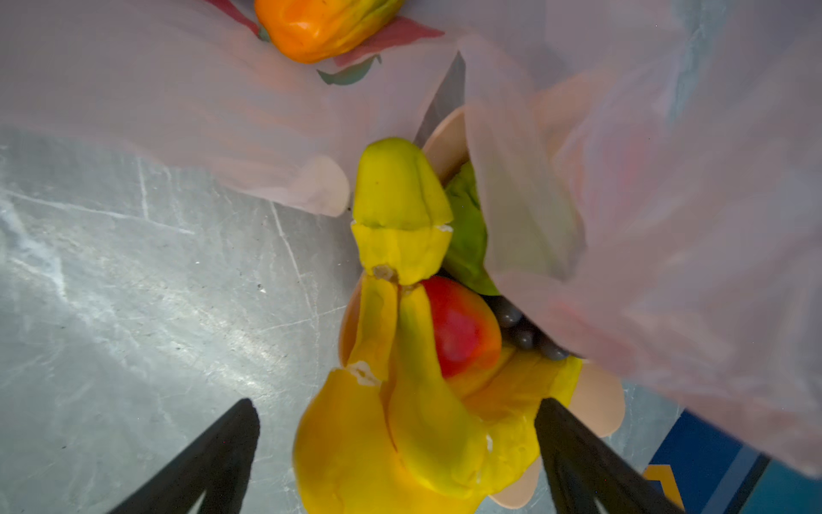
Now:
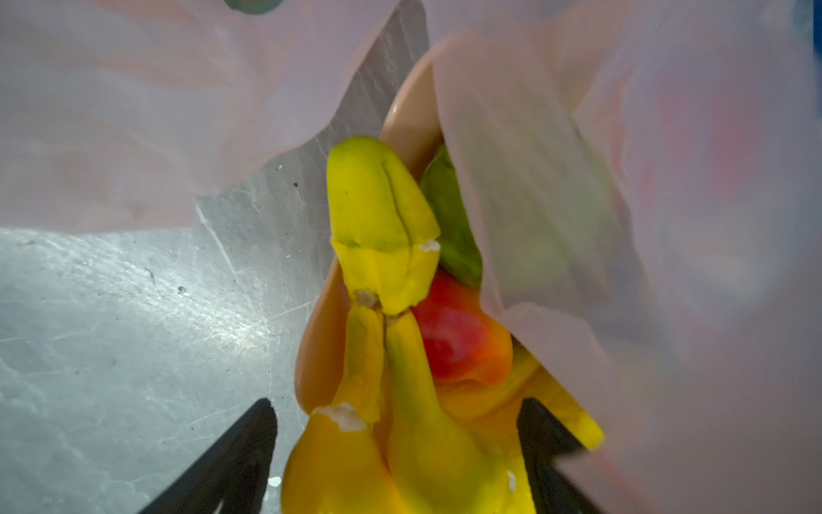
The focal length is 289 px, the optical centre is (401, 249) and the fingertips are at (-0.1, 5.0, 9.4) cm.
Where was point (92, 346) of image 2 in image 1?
[192, 328]
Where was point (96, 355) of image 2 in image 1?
[193, 335]
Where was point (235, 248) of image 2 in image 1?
[301, 256]
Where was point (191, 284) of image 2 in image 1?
[267, 282]
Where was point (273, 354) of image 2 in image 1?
[321, 345]
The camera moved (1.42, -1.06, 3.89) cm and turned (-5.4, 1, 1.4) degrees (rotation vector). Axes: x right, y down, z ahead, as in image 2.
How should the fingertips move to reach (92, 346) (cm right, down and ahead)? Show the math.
Match in image 1: (192, 328)
Lens distortion: small
Corrected for the turn = (192, 328) rotated by (5.4, -1, -1.4) degrees = (191, 305)
Shift in x = 191 - 92 = 99 px
Pixels from centre = 191 - 401 = -210 px
Depth = (focal length * move right - pixels from centre * move ahead) / shift = (289 * 1.42 - (-210) * 3.89) / 99 = (410.38 - (-816.9)) / 99 = 1227.28 / 99 = 12.4 cm
Right of the camera ~ -13.3 cm
Down from the camera ~ 3.9 cm
Offset = (right, down, depth) - fingertips = (-13.3, 3.9, 12.4) - (-0.1, 5.0, 9.4) = (-13.2, -1.1, 3.0) cm
Between the fingers? no
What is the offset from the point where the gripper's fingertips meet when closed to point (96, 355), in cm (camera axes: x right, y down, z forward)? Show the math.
Match in image 1: (193, 335)
Lens distortion: small
Corrected for the turn = (193, 335) rotated by (5.4, -1, -1.4) degrees = (192, 312)
Shift in x = 192 - 96 = 96 px
Pixels from centre = 192 - 401 = -209 px
Depth = (focal length * move right - pixels from centre * move ahead) / shift = (289 * 1.42 - (-209) * 3.89) / 96 = (410.38 - (-813.01)) / 96 = 1223.39 / 96 = 12.7 cm
Right of the camera ~ -13.4 cm
Down from the camera ~ 4.4 cm
Offset = (right, down, depth) - fingertips = (-13.4, 4.4, 12.7) - (-0.1, 5.0, 9.4) = (-13.3, -0.6, 3.3) cm
Between the fingers? no
